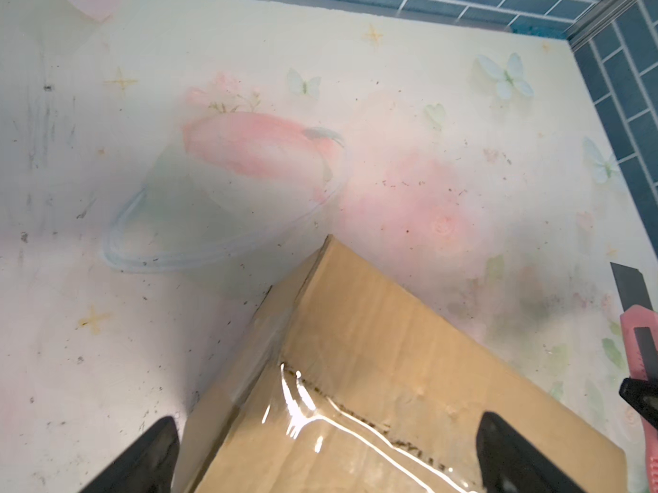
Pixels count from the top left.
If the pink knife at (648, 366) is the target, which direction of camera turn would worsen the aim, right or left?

left

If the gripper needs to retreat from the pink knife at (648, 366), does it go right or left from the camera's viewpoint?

left

